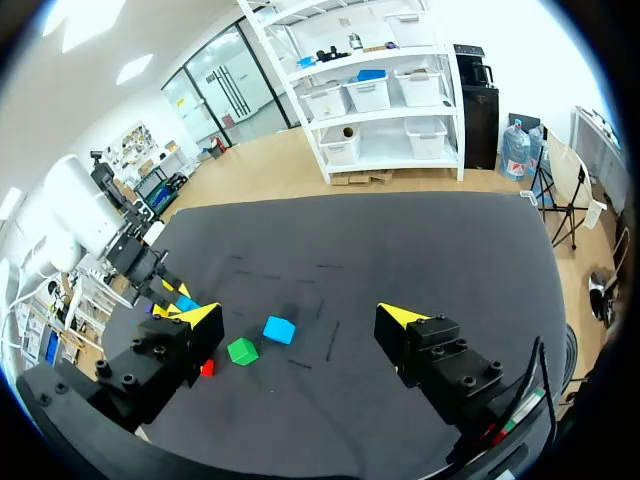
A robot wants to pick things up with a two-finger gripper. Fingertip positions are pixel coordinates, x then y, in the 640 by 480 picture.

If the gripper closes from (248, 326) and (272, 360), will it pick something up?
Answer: No

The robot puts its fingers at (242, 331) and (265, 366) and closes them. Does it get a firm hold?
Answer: Yes

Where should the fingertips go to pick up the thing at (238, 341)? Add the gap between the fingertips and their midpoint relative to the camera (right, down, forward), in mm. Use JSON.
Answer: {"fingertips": [[241, 334], [252, 374]], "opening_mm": 73, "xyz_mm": [-90, 183, 273]}

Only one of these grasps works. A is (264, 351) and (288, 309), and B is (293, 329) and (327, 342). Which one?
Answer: A

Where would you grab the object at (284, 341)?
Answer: [[269, 315], [296, 352]]

